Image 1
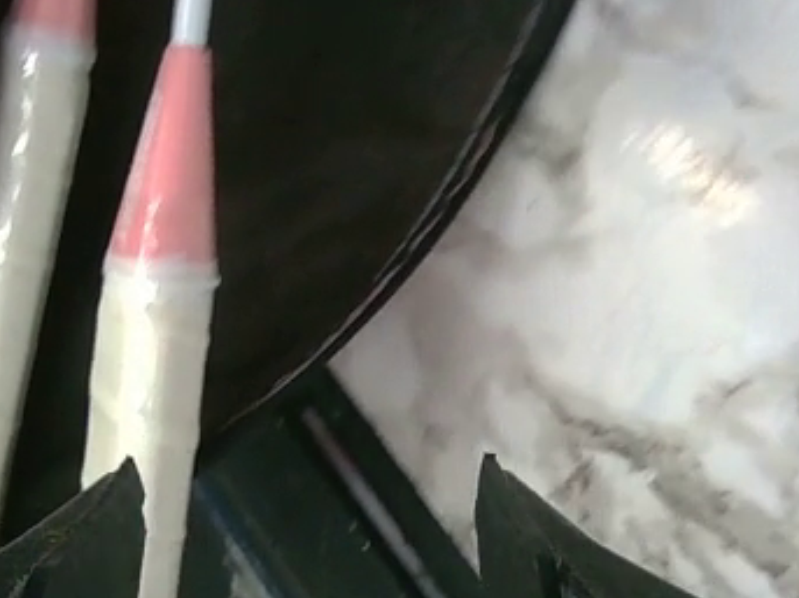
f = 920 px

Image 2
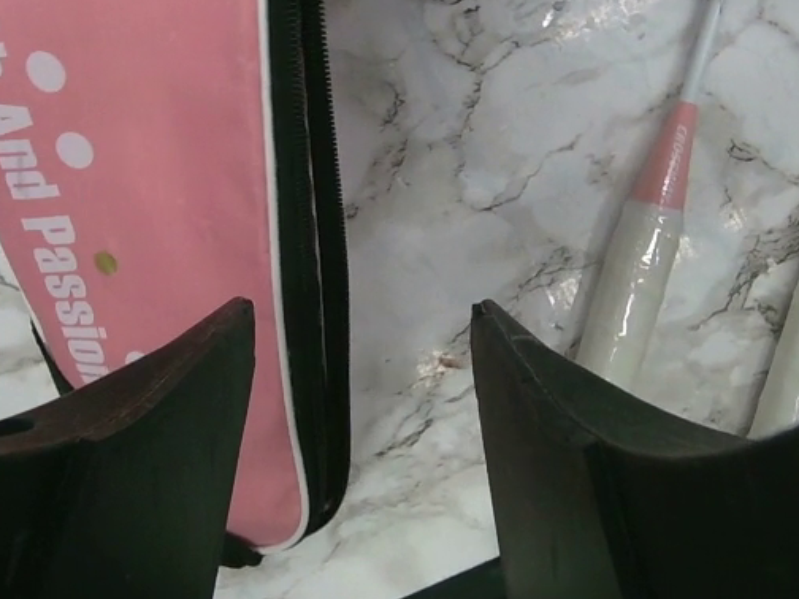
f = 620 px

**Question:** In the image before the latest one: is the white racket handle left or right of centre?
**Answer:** left

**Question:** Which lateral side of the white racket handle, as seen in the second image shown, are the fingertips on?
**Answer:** left

